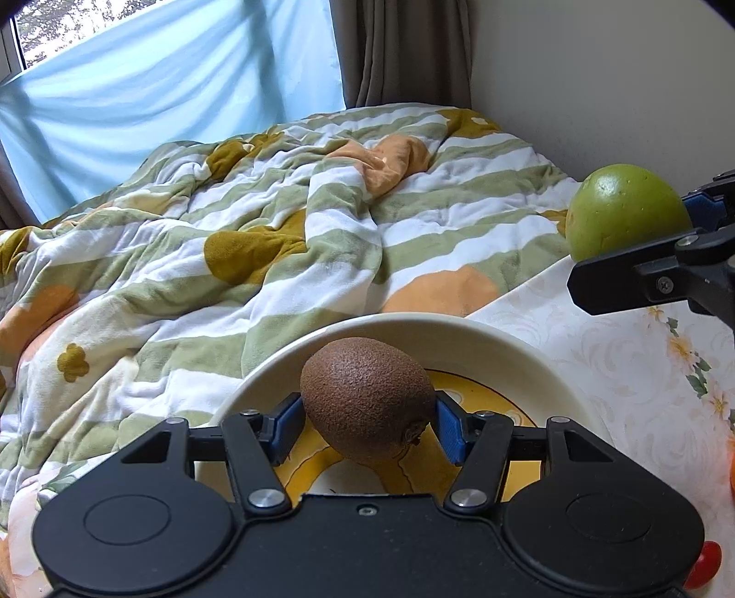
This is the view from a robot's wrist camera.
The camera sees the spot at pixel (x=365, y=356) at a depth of 12.9 centimetres.
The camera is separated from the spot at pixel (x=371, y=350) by 13.3 centimetres.
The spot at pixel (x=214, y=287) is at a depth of 48.4 centimetres.
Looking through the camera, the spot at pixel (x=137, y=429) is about 35.0 centimetres away.
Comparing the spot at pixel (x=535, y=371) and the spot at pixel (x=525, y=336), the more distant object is the spot at pixel (x=525, y=336).
